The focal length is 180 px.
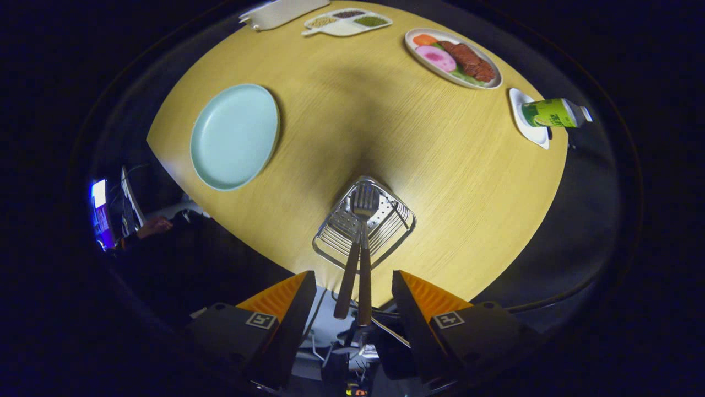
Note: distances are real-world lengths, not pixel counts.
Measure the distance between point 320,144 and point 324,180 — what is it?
62mm

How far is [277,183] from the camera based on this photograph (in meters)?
0.27

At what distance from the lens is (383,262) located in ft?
0.96

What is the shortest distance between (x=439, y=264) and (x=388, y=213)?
0.509 feet

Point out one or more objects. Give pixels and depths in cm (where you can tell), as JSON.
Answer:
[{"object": "round tabletop", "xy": [385, 138], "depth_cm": 23.9}, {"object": "wire cutlery holder", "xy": [341, 229]}, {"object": "blue plate", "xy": [235, 136], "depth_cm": 24.1}]

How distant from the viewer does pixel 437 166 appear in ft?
0.80

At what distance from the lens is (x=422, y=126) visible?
230mm

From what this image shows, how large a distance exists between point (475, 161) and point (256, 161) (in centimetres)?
34.9

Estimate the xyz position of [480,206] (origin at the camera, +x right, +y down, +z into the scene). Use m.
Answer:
(0.207, 0.001, 0.253)

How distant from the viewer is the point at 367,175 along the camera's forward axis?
0.842ft

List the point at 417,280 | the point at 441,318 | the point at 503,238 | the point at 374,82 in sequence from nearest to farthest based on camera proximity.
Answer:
the point at 441,318 < the point at 417,280 < the point at 374,82 < the point at 503,238

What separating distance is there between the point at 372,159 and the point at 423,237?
6.39 inches

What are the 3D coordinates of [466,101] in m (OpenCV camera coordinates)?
(0.181, -0.197, 0.208)

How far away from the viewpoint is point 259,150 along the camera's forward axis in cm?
24.6

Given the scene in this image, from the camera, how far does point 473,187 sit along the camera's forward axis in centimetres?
24.6

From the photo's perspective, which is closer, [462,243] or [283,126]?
[283,126]

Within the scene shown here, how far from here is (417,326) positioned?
0.07 meters

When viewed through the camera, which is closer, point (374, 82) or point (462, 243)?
point (374, 82)
